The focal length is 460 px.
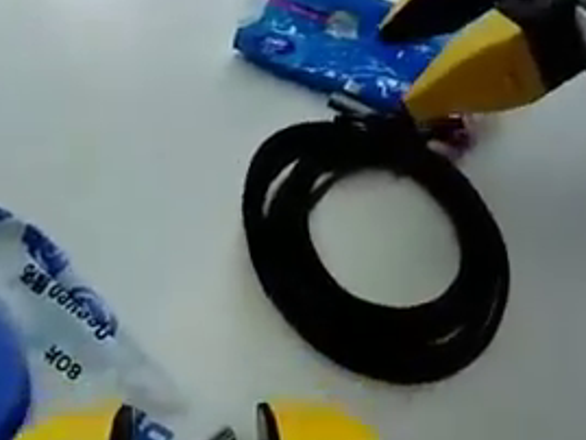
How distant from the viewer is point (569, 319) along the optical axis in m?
0.167

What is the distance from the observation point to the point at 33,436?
79mm

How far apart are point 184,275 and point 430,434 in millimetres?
101

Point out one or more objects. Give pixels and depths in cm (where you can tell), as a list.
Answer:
- blue tissue pack [321, 46]: 23.7 cm
- white table [92, 3]: 27.8 cm
- coiled black cable [375, 356]

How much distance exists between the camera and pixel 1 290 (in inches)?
5.41

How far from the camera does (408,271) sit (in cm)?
17.1

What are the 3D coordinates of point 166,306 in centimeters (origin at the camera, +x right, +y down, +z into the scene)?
(-4.2, 2.9, 15.0)

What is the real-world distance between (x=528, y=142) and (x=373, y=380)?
0.165 meters

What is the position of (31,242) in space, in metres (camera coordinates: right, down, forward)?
(-0.094, 0.009, 0.148)

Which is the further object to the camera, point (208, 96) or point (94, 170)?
point (208, 96)

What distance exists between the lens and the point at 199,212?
6.91 inches

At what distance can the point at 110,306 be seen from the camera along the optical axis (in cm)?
14.7

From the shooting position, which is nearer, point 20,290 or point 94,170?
point 20,290

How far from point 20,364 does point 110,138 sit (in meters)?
0.113

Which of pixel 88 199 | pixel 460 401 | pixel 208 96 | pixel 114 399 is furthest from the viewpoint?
pixel 208 96

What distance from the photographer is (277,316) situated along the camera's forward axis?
0.153 meters

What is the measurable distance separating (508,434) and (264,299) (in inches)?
3.98

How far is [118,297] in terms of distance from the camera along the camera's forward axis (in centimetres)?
14.9
